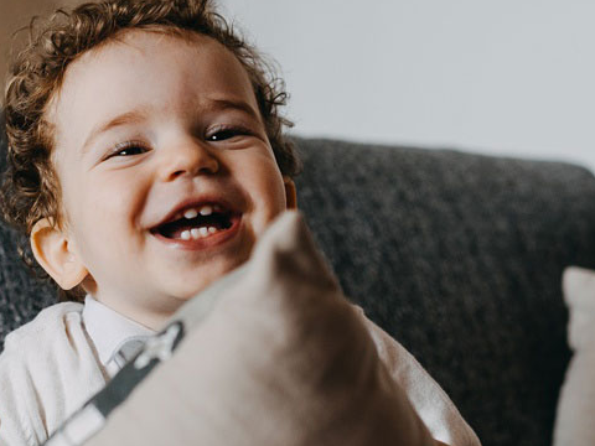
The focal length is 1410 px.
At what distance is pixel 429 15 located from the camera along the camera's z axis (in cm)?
242

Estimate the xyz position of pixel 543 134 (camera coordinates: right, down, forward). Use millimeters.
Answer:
(377, -135, 2245)

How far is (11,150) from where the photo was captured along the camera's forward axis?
114cm

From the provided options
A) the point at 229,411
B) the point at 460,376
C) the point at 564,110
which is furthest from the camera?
the point at 564,110

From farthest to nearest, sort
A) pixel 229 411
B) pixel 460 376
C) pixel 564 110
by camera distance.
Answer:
pixel 564 110
pixel 460 376
pixel 229 411

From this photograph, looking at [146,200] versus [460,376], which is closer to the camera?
[146,200]

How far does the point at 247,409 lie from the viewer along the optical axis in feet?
1.99

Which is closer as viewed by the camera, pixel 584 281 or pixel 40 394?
pixel 40 394

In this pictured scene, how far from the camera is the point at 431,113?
2.42 metres

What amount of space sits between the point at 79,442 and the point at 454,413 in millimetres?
423

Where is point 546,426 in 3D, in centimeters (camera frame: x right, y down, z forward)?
(25, 21, 145)

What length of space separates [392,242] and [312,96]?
4.15 feet

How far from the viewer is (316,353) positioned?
62cm

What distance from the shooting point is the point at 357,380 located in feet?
2.09

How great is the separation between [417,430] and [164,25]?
18.7 inches

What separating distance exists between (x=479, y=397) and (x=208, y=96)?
0.52 m

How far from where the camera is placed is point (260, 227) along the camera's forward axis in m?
0.98

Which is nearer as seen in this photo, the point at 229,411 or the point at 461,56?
the point at 229,411

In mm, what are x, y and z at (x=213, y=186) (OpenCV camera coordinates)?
(-57, -25, 966)

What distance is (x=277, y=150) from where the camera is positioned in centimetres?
116

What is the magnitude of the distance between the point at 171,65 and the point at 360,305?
0.41 meters

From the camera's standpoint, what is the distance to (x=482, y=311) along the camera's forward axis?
1.44 metres

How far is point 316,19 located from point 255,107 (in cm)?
163
